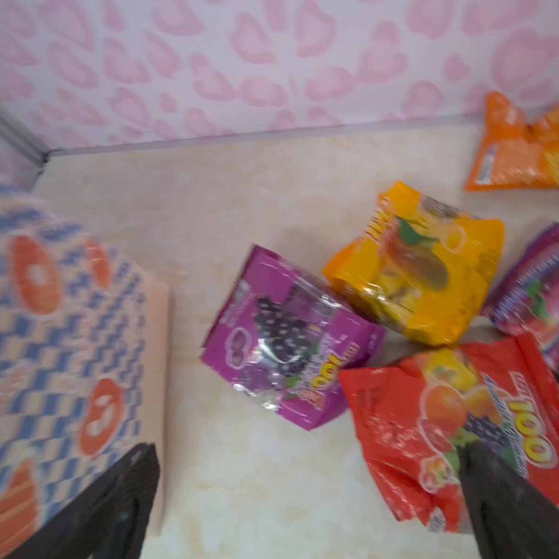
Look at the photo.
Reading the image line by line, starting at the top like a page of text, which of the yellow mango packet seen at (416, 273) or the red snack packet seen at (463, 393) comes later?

the red snack packet

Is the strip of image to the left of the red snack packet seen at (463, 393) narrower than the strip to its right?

no

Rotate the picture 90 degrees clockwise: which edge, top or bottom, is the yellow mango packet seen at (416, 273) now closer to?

bottom

